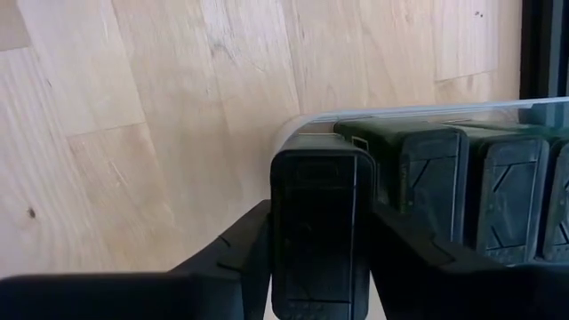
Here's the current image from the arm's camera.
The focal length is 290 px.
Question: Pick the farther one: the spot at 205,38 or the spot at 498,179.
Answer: the spot at 205,38

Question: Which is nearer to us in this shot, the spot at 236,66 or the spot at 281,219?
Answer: the spot at 281,219

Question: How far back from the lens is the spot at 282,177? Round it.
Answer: 9 centimeters

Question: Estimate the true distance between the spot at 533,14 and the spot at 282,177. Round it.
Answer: 21 centimeters

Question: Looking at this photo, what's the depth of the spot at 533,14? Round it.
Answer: 18 centimeters

